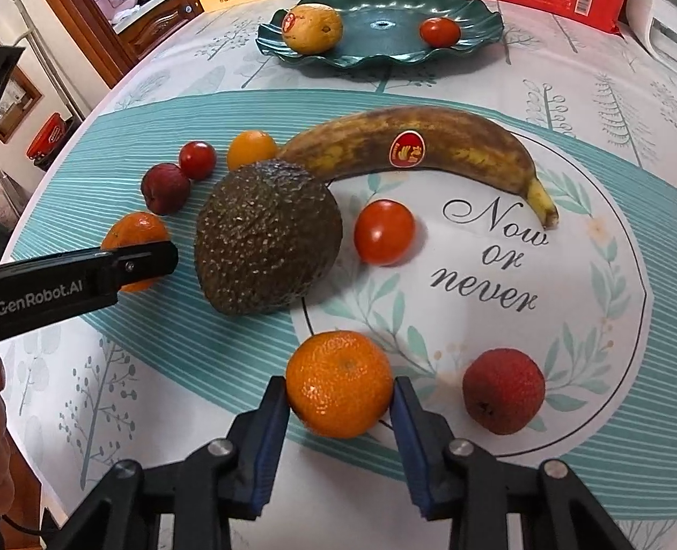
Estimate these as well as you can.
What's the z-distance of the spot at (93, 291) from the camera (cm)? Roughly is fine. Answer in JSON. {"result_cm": 9}
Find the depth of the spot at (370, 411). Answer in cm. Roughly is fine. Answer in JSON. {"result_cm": 10}
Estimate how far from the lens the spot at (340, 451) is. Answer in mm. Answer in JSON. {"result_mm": 124}
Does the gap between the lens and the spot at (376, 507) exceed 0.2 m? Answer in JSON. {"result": false}
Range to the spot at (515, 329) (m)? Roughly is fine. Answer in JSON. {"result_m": 0.13}
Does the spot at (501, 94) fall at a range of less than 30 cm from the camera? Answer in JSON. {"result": true}
